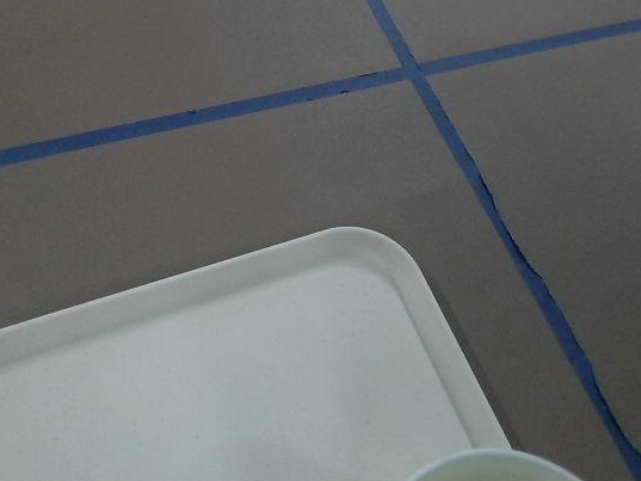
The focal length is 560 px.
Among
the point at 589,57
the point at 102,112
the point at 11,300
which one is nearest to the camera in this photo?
the point at 11,300

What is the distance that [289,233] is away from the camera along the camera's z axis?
0.905 ft

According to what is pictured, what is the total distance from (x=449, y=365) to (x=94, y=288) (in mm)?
164

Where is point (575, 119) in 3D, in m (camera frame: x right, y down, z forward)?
(0.154, -0.073, 0.334)

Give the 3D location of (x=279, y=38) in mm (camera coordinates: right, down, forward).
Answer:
(-24, -121, 336)

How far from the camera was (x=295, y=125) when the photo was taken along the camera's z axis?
30.7 cm

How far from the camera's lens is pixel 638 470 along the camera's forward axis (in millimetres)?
241

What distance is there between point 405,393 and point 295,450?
54mm

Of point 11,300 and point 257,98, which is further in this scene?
point 257,98

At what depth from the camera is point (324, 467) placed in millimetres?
226

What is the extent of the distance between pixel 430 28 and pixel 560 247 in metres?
0.16

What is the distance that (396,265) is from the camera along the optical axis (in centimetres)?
26.6

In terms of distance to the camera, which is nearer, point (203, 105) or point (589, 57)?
point (203, 105)

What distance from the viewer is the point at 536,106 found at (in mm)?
335

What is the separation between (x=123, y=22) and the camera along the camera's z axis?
0.33 m

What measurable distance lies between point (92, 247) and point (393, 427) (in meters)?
0.16

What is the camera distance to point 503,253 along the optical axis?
0.935 feet

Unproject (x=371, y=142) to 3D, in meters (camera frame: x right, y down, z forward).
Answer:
(0.028, -0.054, 0.308)

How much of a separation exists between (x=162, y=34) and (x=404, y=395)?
242mm

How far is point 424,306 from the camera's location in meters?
0.26

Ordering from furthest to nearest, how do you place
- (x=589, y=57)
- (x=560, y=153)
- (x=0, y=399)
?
(x=589, y=57) > (x=560, y=153) > (x=0, y=399)

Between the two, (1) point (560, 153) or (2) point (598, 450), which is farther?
(1) point (560, 153)

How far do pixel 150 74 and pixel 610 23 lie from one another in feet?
1.00
